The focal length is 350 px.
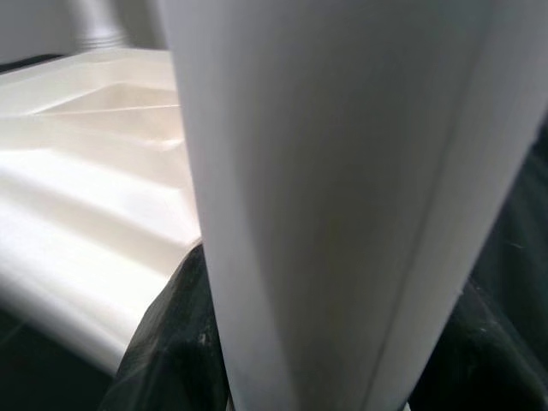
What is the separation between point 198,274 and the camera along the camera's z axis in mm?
67

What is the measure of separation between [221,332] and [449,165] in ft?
0.154

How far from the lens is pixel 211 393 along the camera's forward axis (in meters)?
0.060

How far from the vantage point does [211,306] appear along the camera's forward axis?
0.062 metres

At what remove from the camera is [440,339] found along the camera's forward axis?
0.060 meters

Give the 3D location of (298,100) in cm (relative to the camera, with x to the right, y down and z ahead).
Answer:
(0.3, -1.3, 4.6)

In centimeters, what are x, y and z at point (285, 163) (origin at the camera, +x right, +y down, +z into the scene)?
(0.2, -0.5, 5.0)

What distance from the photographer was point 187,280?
66 millimetres

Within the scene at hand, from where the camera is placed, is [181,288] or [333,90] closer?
[333,90]

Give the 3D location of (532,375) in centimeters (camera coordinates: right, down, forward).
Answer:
(3.9, 2.7, 5.3)

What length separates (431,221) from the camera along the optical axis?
0.177 ft

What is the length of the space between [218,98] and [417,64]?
27mm

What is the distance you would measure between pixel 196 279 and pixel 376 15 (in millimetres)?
52

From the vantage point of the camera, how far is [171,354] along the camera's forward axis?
5.6 cm

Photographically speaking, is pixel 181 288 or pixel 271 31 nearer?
pixel 271 31

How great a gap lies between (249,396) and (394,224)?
1.61 inches

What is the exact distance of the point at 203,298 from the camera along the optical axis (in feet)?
0.205

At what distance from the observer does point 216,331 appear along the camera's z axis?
6.1 centimetres
